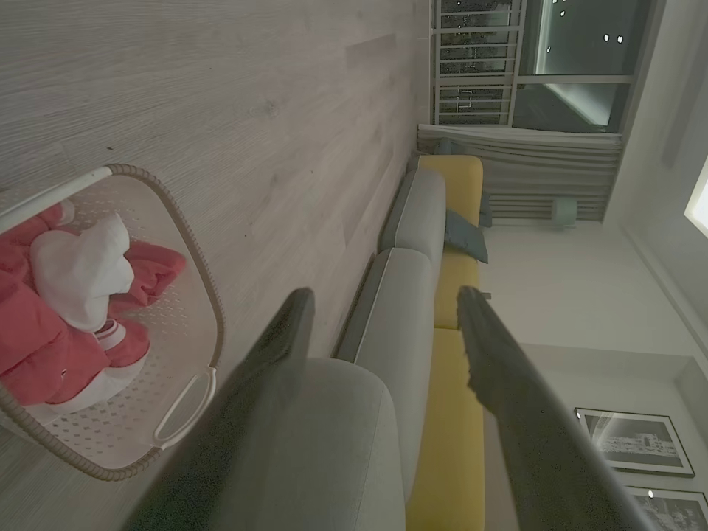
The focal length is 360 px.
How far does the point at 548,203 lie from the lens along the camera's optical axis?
4307mm

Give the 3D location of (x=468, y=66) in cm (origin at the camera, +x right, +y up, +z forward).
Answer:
(130.8, 229.8, 393.3)

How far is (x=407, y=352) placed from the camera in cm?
145.5

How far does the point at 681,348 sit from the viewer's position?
265.2cm

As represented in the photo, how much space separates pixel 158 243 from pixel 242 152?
416 millimetres

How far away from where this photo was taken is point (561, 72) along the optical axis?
12.875 ft

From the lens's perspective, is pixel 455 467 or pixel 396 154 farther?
pixel 396 154

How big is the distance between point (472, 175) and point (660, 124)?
8.065ft

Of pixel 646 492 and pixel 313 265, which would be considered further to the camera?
pixel 646 492

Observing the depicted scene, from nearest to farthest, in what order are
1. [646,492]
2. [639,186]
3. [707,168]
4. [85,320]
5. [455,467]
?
1. [85,320]
2. [455,467]
3. [646,492]
4. [707,168]
5. [639,186]

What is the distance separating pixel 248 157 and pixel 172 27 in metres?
0.29

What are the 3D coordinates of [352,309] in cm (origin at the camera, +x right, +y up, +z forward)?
(-1.0, -20.9, 174.9)

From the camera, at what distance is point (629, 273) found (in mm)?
3490

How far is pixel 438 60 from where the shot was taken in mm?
3934

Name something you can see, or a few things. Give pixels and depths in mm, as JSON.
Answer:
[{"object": "basket", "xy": [209, 302], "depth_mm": 523}]

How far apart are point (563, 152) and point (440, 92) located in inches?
63.65

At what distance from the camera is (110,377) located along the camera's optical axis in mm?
495

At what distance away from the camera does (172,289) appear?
0.52m
